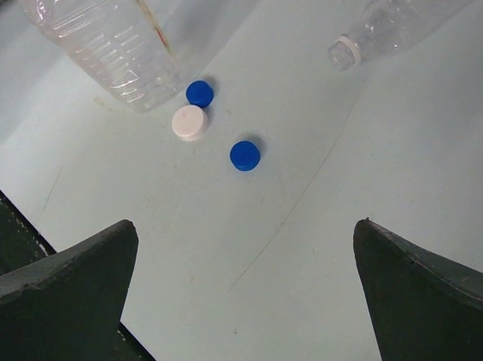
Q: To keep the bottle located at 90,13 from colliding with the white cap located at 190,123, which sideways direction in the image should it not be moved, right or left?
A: right
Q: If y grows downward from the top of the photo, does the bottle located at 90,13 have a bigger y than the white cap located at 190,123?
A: no
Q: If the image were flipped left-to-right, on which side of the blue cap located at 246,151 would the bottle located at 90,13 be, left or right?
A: right
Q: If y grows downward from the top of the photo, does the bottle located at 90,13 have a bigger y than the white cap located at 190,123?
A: no
